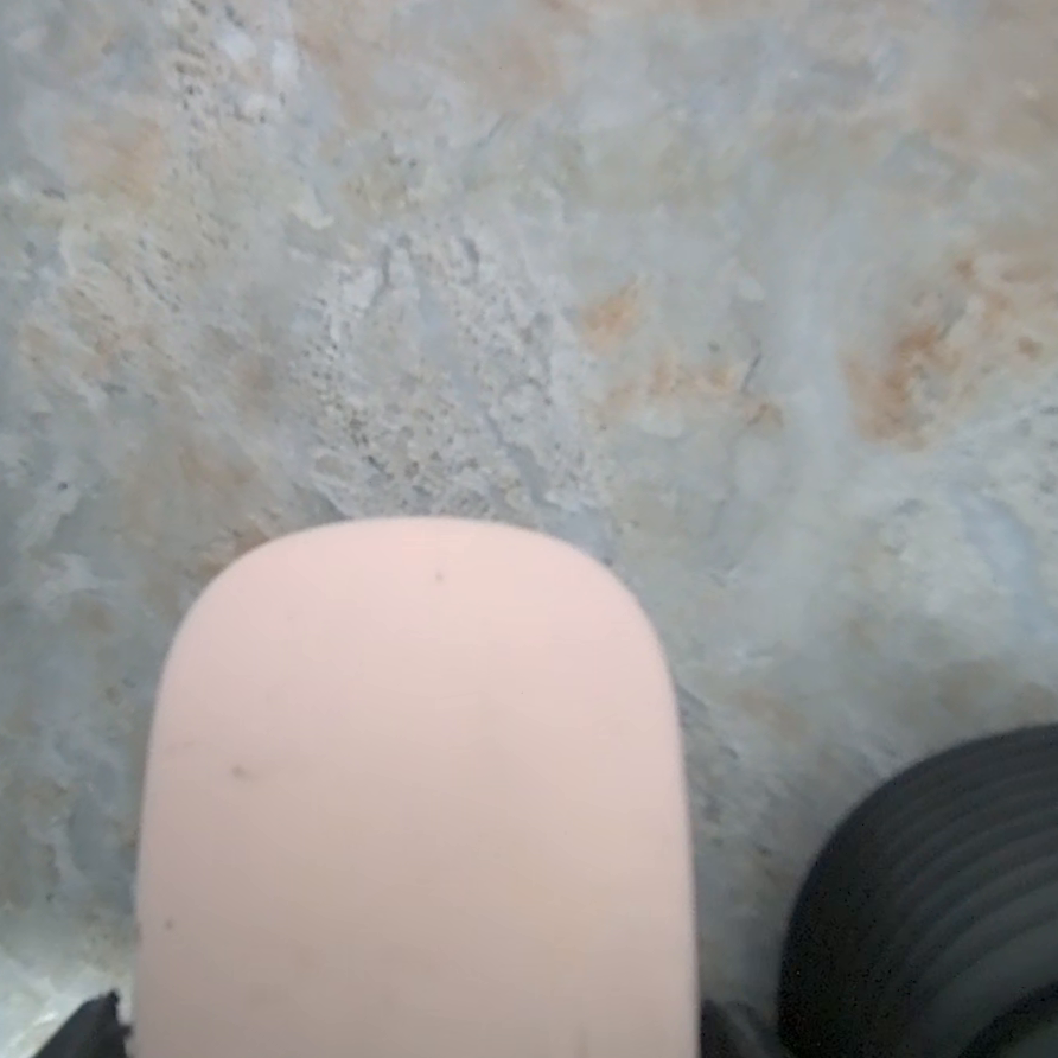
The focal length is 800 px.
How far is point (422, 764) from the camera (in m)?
0.077
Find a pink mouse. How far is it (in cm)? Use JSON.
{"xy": [413, 868], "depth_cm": 7.5}
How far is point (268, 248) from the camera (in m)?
0.097
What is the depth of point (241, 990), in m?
0.076
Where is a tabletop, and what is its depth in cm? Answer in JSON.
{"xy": [450, 250], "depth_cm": 9.6}
